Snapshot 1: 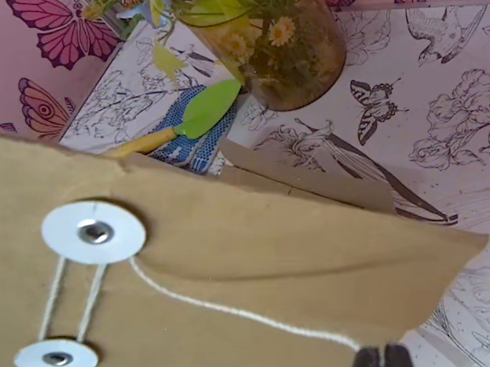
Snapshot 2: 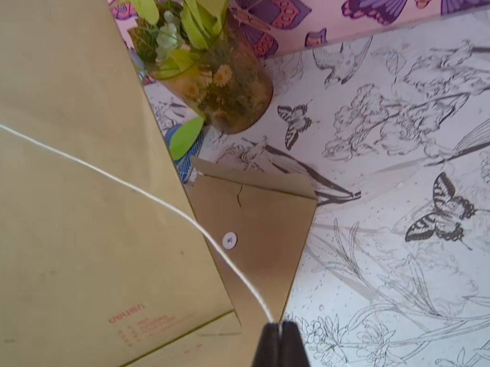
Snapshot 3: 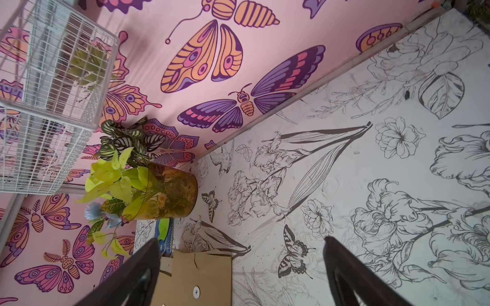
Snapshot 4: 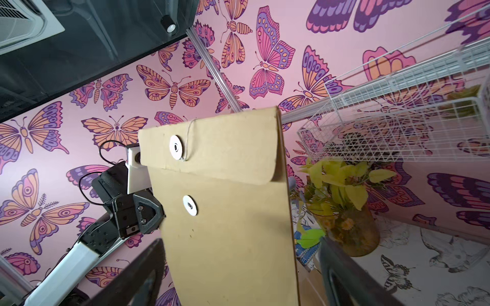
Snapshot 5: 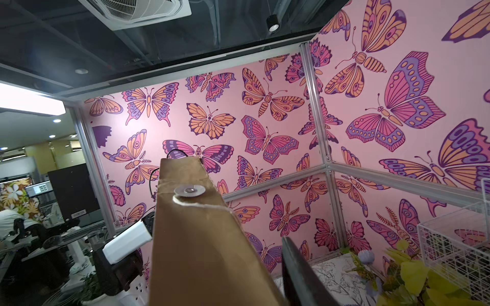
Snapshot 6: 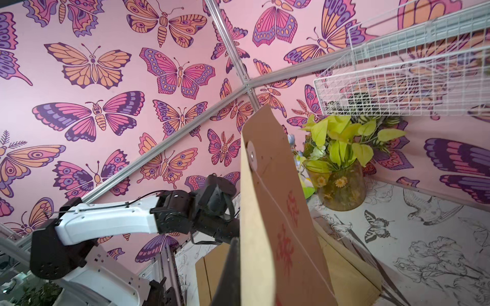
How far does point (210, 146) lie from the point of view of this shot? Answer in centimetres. 84.9
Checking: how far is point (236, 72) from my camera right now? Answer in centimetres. 85.2
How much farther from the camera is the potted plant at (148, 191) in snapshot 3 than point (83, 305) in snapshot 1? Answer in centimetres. 29.0
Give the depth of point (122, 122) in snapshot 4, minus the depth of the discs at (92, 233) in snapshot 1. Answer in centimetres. 57.8
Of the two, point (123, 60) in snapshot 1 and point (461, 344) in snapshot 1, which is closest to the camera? point (461, 344) in snapshot 1
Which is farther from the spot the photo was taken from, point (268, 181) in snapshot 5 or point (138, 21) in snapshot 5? point (138, 21) in snapshot 5
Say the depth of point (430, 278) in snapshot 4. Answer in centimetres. 38.2
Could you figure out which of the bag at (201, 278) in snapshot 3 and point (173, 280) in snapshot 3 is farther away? point (173, 280) in snapshot 3
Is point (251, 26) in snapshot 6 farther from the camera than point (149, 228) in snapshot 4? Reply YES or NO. YES.
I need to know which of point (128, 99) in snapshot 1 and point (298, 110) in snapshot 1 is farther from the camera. point (128, 99) in snapshot 1
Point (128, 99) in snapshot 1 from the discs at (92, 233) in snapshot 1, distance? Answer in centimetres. 71.5
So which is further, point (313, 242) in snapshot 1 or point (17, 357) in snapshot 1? point (17, 357) in snapshot 1
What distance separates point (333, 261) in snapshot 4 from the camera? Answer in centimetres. 8.0
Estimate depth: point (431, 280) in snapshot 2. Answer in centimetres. 32.7
